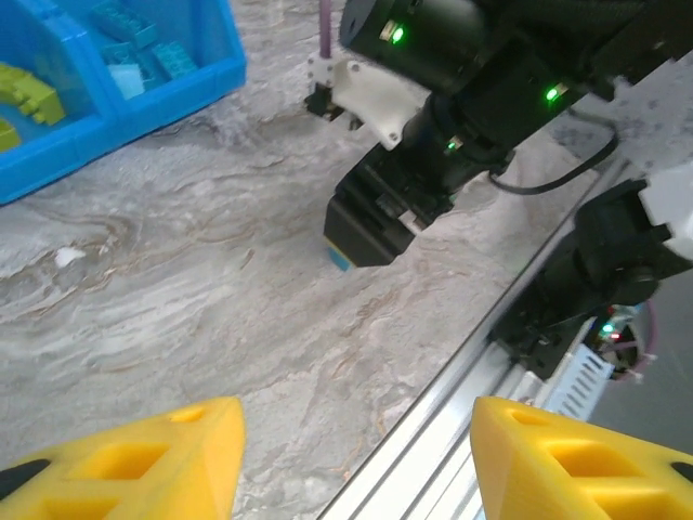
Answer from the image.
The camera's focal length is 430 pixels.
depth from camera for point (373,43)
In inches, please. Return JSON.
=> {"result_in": 7.4}
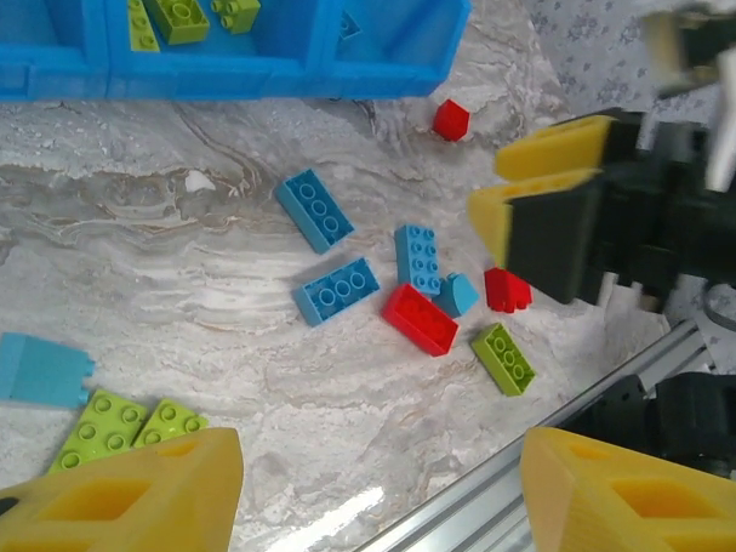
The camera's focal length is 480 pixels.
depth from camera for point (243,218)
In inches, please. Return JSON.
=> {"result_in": 14.6}
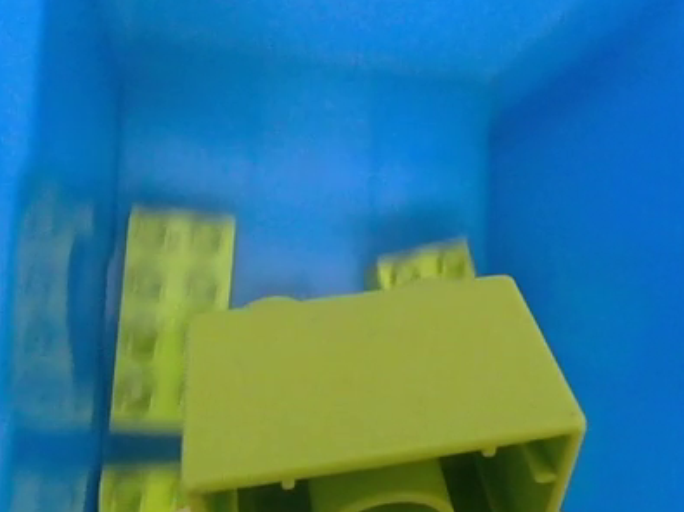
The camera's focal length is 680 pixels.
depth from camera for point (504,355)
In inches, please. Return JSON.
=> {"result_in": 2.5}
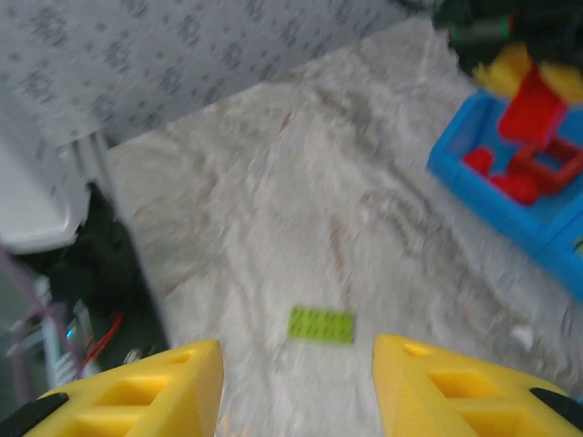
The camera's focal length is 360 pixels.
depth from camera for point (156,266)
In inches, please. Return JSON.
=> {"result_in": 16.7}
